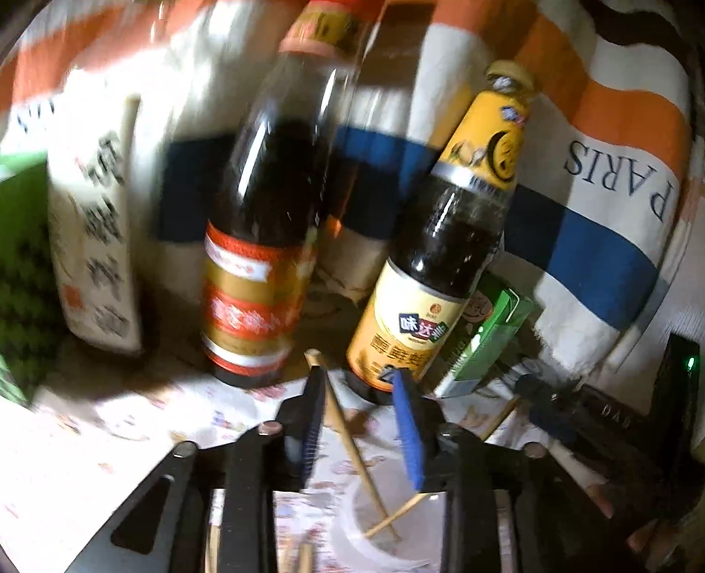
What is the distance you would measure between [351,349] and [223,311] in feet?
0.316

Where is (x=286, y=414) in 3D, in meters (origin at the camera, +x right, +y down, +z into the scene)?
(-0.022, 0.042, 0.086)

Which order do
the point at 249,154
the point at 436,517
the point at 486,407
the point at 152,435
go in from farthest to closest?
the point at 486,407 → the point at 436,517 → the point at 152,435 → the point at 249,154

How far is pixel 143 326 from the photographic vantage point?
15.1 cm

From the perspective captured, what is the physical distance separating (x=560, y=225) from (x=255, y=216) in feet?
0.774

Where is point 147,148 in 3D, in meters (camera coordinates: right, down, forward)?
(-0.117, -0.080, 0.118)

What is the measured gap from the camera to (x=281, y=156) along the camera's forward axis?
11.6cm

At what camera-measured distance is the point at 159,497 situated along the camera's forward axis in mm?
46

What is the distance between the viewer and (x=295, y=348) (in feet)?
0.697

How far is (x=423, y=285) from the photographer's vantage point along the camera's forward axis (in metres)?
0.153

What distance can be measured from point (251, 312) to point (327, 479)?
170 mm

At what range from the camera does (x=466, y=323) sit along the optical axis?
20.7 cm

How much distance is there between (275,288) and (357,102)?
12.9 cm

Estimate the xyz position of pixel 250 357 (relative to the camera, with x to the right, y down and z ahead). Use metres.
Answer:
(-0.060, 0.041, 0.157)

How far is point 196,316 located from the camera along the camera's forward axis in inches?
6.93

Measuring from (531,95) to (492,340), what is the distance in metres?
0.172

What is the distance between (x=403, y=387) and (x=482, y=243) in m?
0.091

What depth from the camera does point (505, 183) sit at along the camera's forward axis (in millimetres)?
128

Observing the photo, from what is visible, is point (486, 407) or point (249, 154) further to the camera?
point (486, 407)

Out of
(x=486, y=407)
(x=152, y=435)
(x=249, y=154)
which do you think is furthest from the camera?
(x=486, y=407)

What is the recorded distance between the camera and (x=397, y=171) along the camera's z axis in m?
0.158

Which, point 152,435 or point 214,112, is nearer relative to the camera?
point 214,112
